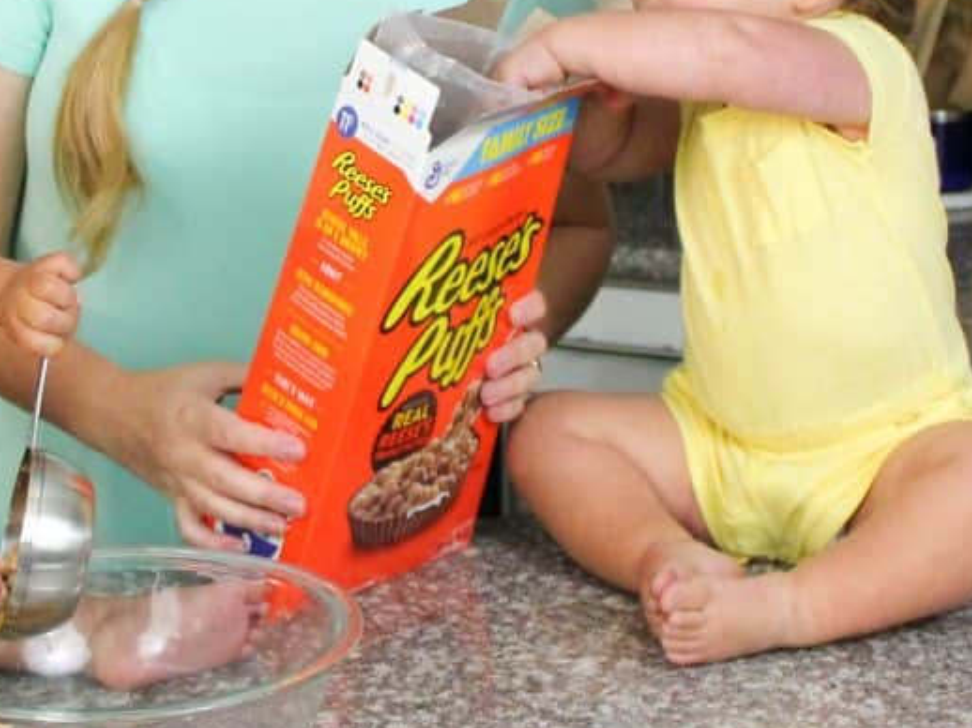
What's the distance between the reese's puffs box @ (404, 293) and the clear glass bowl @ (130, 725)? Answer in a sentence.
The actual distance between the reese's puffs box @ (404, 293) and the clear glass bowl @ (130, 725) is close to 0.31 m.
